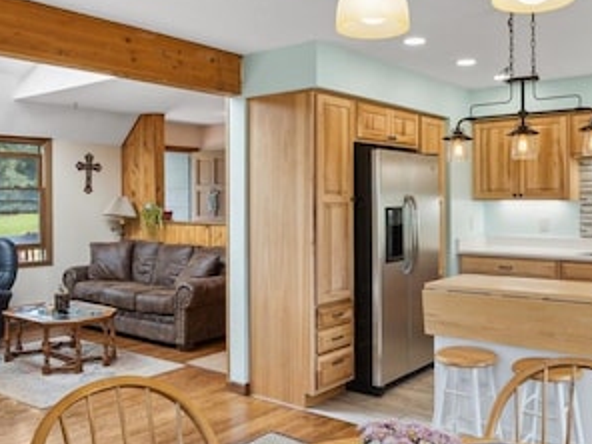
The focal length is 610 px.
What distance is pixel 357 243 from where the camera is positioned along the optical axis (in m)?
4.59

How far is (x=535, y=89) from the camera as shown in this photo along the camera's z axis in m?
5.46

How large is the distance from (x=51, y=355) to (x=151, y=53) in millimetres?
3015

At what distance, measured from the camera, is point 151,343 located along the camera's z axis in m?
6.60

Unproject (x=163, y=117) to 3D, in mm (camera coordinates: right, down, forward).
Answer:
(-1711, -1382, 8416)

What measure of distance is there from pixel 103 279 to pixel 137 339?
3.61 feet

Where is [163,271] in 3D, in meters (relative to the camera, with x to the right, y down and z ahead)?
(-1.46, 0.56, 7.12)

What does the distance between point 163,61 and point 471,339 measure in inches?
103

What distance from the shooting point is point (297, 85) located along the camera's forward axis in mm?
4282

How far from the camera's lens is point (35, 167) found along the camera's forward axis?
7.92m

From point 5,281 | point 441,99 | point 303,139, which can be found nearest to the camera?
point 303,139

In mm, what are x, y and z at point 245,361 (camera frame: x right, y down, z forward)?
(-360, 1048, 4644)

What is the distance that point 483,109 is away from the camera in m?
5.84

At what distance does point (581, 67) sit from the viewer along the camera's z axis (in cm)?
476

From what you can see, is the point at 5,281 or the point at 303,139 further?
the point at 5,281

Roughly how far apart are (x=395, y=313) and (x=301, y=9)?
234cm

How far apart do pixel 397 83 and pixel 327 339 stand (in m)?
2.14

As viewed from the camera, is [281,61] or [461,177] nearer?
[281,61]

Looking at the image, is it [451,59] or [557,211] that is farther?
[557,211]

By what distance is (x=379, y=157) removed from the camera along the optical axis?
177 inches

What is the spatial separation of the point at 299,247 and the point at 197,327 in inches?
90.0

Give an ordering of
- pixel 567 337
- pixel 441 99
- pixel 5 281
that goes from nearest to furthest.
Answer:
pixel 567 337, pixel 441 99, pixel 5 281

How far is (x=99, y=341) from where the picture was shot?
6045 millimetres
